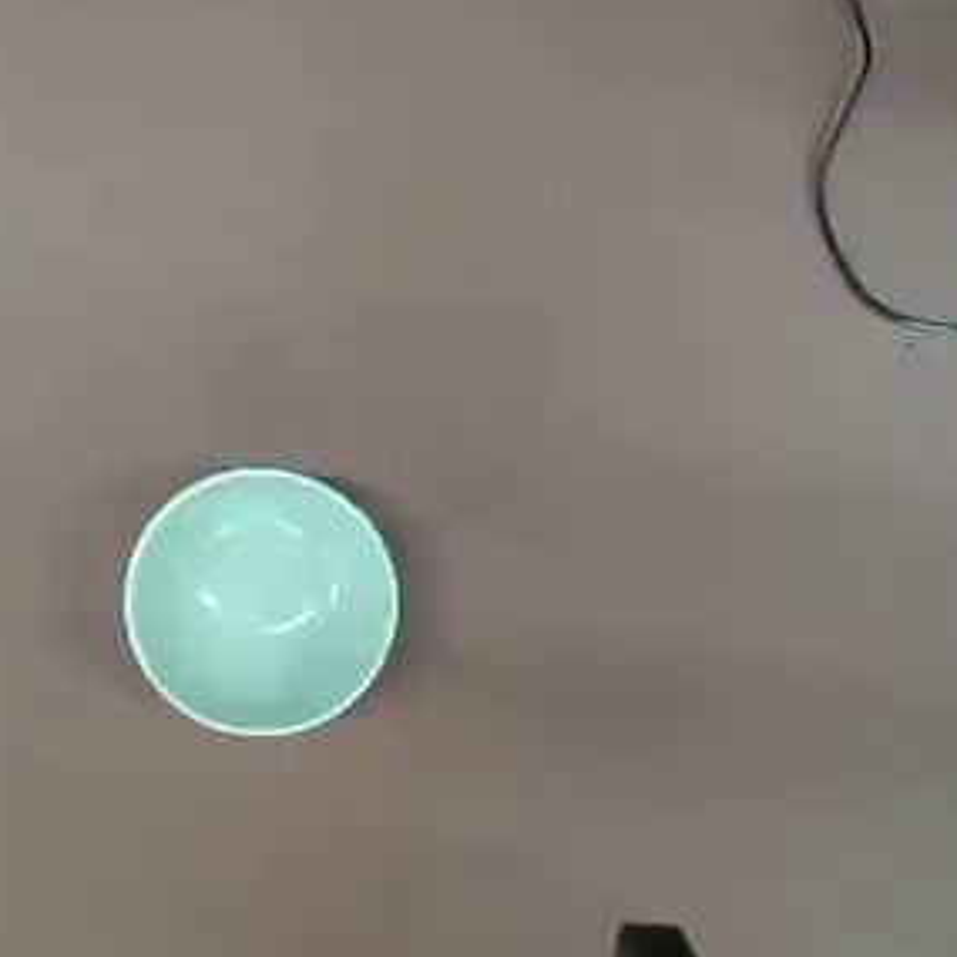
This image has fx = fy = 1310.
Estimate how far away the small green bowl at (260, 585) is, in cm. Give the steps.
True size ≈ 12.7 cm
Edge pixels: (125, 601), (397, 601)
Apparent size = 397 - 125 = 272 px
Distance from the camera = focal length × true size / apparent size = 1310 × 12.7 / 272 = 61.2 cm
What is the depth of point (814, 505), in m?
0.620
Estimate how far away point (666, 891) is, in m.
0.647
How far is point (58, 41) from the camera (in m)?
0.594
